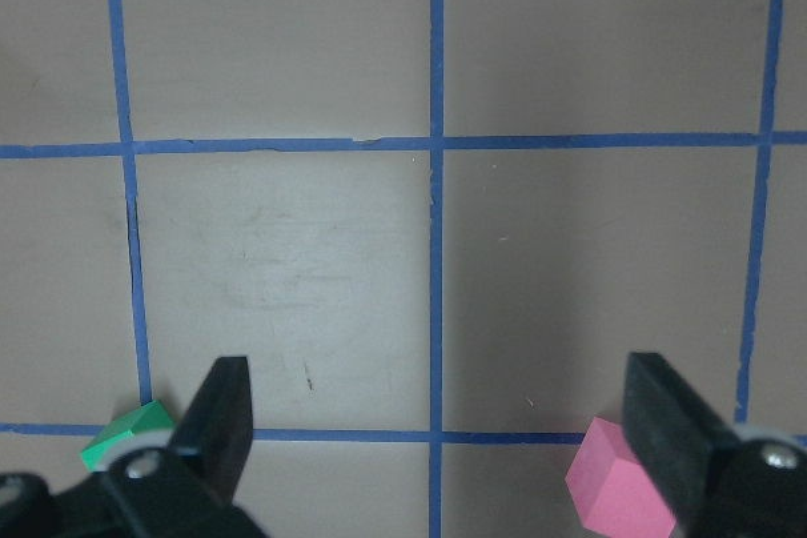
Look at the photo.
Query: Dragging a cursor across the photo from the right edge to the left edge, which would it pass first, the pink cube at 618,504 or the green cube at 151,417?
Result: the pink cube
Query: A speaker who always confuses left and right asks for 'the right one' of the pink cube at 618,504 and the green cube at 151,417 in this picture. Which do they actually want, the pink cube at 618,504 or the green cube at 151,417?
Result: the green cube
